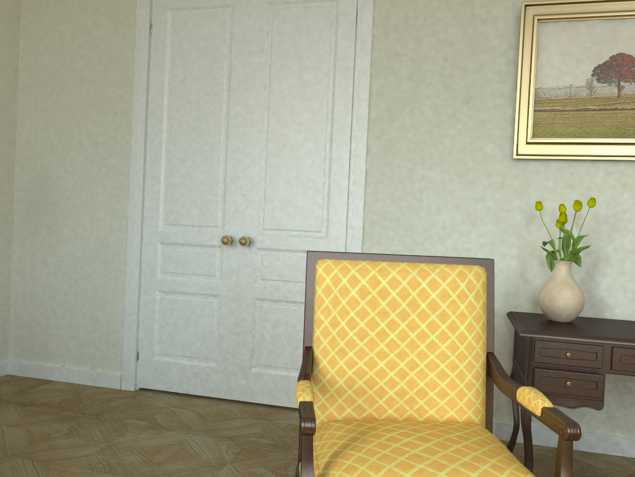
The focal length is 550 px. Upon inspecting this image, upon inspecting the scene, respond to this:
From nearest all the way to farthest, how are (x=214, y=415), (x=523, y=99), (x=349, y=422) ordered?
(x=349, y=422) < (x=523, y=99) < (x=214, y=415)

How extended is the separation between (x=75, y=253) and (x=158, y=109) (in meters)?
1.17

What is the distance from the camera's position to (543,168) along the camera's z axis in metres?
3.12

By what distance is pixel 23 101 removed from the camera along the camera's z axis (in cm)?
398

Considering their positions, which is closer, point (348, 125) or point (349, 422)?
point (349, 422)

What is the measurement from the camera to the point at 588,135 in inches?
120

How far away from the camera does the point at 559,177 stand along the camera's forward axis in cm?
310

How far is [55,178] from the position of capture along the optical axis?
3.92 m

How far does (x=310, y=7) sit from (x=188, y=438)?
266 centimetres

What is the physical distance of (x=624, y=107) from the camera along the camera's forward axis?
3.00 m

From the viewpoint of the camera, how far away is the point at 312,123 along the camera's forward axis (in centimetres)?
346

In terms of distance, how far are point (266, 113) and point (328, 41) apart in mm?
589

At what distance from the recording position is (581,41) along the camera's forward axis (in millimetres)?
3039

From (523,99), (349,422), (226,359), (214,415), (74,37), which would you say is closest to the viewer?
(349,422)

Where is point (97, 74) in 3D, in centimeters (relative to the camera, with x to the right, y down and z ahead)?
(-154, -114, 383)

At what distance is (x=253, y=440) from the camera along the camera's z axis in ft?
9.81

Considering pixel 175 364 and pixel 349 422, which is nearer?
pixel 349 422

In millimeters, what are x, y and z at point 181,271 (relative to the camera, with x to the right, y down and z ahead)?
(-915, 219, 3696)

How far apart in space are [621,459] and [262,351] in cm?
213

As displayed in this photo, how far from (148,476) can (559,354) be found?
6.27ft

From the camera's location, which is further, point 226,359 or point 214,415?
point 226,359

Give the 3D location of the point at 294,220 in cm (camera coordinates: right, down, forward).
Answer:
(-14, -12, 350)

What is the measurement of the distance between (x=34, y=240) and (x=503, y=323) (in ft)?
10.7
